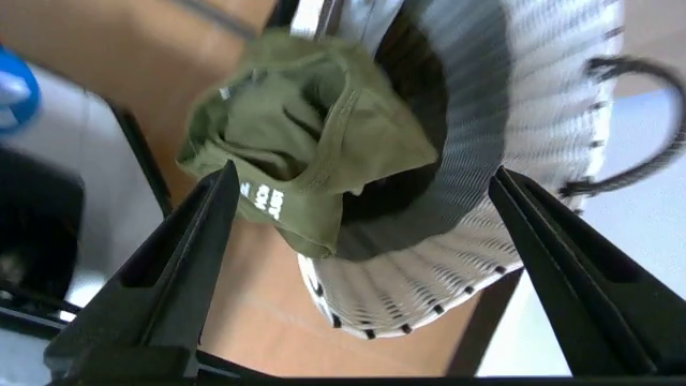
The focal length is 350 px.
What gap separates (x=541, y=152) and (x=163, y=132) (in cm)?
58.3

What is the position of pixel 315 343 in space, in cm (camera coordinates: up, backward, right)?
(-29.8, -68.3, -4.8)

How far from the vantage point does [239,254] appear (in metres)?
0.637

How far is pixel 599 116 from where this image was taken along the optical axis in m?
0.322

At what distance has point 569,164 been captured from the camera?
0.349 meters

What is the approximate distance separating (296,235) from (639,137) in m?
0.762

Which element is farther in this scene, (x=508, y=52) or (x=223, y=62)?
(x=223, y=62)

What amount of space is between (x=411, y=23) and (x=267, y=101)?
424 mm

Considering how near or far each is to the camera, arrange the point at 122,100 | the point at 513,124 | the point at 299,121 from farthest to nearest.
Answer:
the point at 122,100, the point at 513,124, the point at 299,121

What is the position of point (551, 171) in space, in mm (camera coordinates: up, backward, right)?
(22, -370, 224)

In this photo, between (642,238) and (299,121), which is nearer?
(299,121)

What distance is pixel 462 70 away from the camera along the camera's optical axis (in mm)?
533

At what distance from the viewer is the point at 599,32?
32.8cm

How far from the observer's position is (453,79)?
548 millimetres

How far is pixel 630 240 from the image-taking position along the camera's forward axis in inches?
24.64

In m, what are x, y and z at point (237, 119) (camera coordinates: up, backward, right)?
(0.051, -0.246, -0.072)

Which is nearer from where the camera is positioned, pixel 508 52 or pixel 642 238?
pixel 508 52

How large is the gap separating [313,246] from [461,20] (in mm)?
430

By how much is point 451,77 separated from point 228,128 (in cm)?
41.8

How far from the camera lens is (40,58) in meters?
0.557

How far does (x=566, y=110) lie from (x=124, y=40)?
661 millimetres

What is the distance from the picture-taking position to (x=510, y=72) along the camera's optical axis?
44.6 centimetres

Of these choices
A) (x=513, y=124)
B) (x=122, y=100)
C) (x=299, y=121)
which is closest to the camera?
(x=299, y=121)
